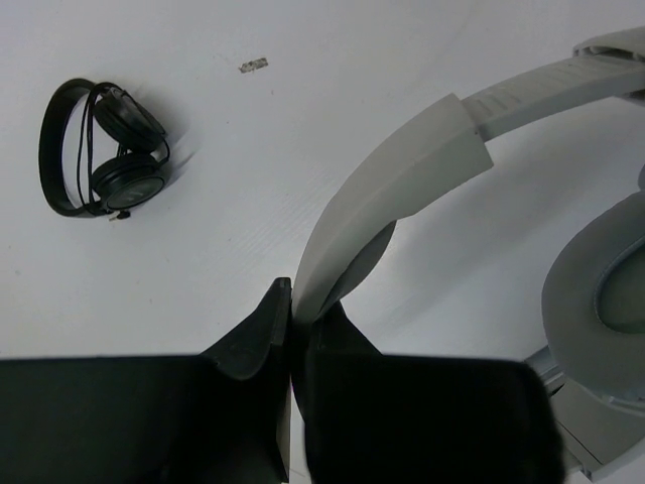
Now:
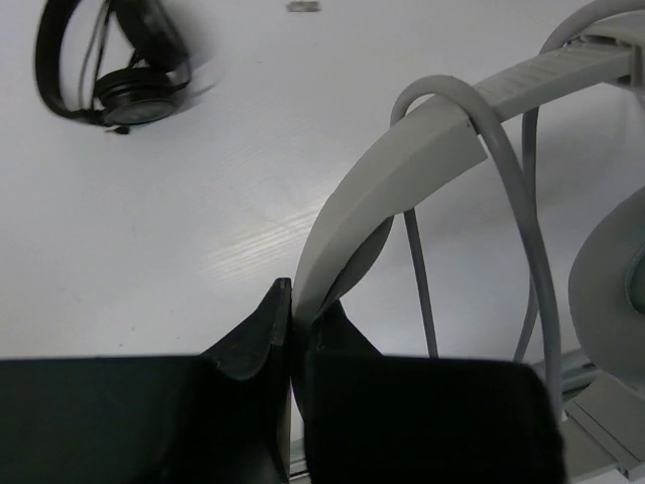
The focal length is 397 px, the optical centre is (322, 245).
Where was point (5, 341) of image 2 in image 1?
hidden
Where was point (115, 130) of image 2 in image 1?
[117, 216]
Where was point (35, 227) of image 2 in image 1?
[63, 320]
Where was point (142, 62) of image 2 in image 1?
[128, 150]
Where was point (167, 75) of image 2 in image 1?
[151, 155]
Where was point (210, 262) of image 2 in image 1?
[223, 314]
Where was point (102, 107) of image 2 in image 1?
[98, 197]
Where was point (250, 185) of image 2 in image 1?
[244, 233]
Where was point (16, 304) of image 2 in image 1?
hidden
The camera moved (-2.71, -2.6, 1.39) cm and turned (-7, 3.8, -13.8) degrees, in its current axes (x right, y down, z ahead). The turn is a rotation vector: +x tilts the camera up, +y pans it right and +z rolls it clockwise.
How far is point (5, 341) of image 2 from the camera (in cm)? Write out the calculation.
In image 1: hidden, so can't triangulate
Estimated depth ~ 46.4 cm
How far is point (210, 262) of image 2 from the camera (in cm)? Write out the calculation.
In image 1: (223, 314)
Lens distortion: small
With the camera's turn undone = (223, 314) rotated by (7, -3.8, 13.8) degrees = (188, 237)
Disparity in y = 237 - 262 = -25 px
Pixels from centre = 237 - 245 = -8 px
Depth = (focal length * move down - pixels from centre * move ahead) / disparity = (397 * (-2.6) - (-8) * 1.39) / (-25) = (-1032.2 - (-11.12)) / (-25) = -1021.08 / (-25) = 40.8 cm
